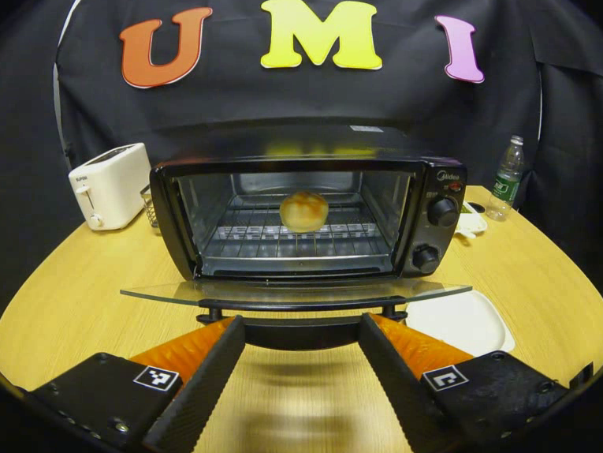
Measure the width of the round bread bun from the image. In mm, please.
roughly 63 mm

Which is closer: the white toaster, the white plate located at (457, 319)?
the white plate

